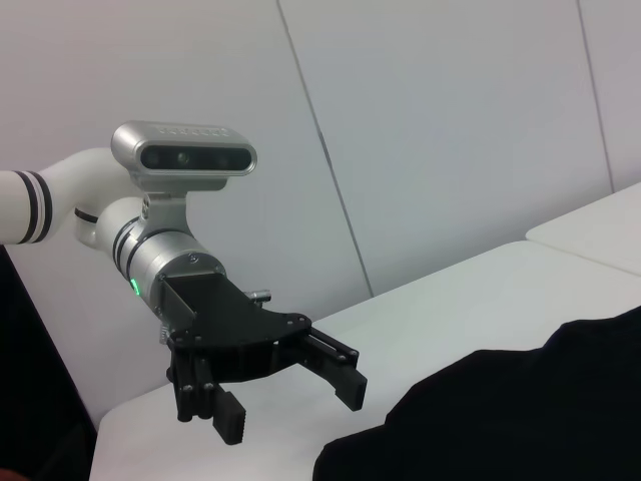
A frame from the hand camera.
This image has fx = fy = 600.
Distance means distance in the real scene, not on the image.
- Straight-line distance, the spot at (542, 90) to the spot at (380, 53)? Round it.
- Around 10 inches.
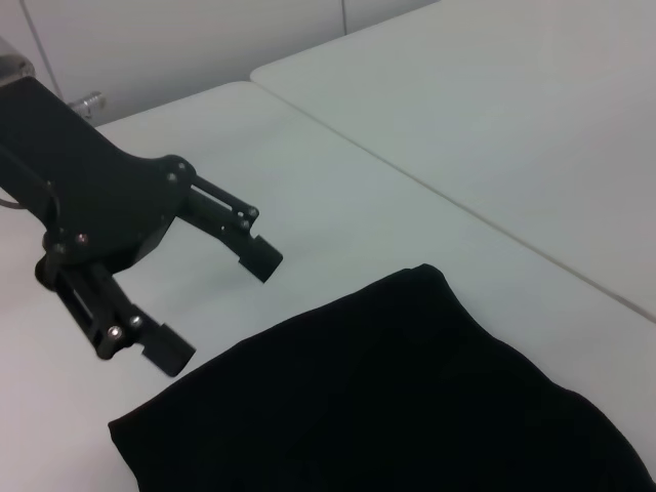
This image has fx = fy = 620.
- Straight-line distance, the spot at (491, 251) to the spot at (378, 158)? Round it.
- Around 7 inches.
